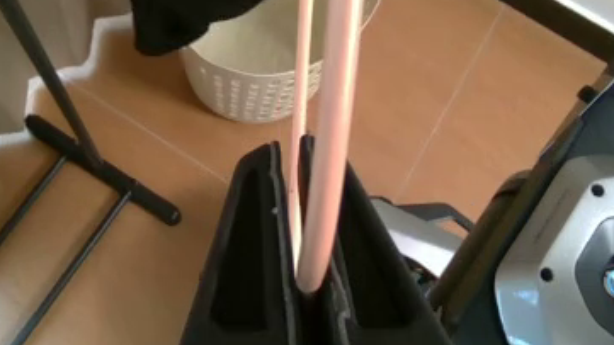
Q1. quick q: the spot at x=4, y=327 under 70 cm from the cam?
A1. no

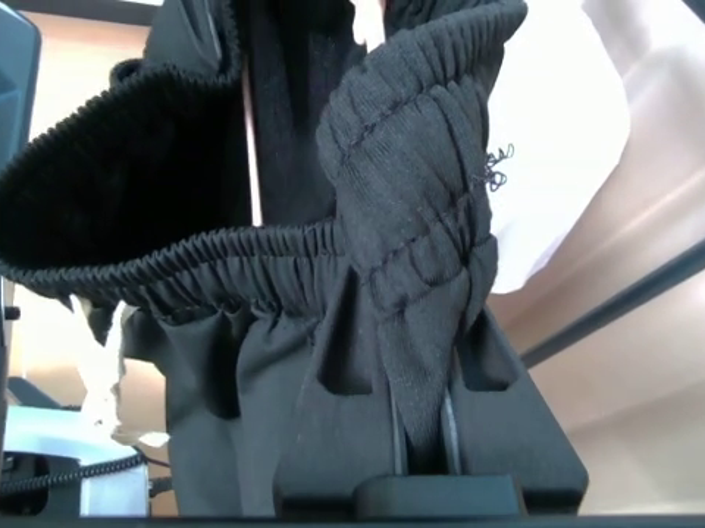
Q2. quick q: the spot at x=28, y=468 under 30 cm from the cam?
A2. no

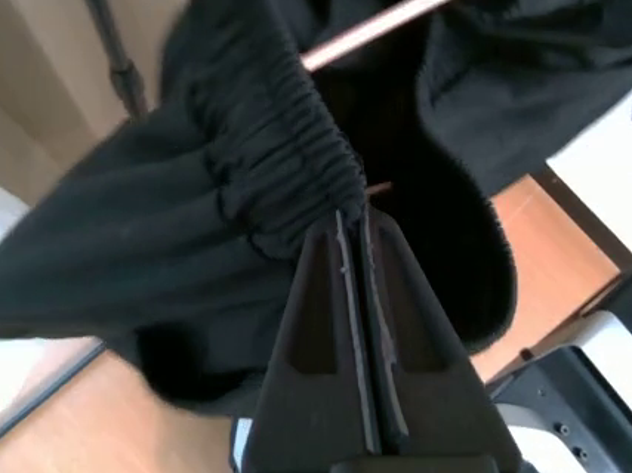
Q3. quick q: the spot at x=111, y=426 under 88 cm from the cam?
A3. no

